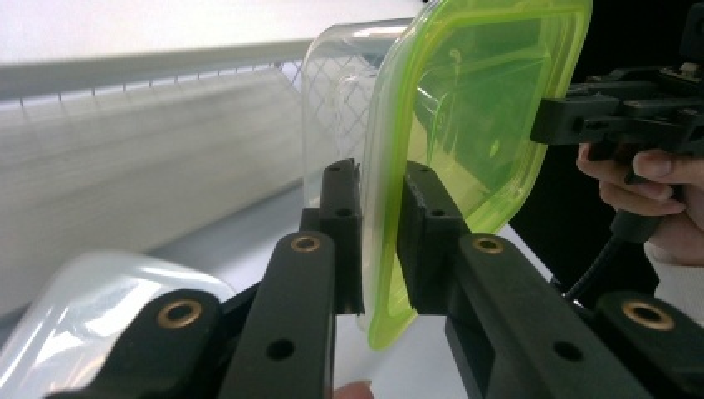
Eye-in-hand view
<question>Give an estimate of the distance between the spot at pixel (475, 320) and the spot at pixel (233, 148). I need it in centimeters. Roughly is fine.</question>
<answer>Approximately 34 centimeters</answer>
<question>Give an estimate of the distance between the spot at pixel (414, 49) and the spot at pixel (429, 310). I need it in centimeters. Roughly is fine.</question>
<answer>Approximately 7 centimeters</answer>
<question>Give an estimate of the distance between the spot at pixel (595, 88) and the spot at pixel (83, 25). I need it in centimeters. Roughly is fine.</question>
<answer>Approximately 37 centimeters</answer>
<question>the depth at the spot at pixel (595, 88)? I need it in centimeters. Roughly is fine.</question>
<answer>Approximately 20 centimeters</answer>
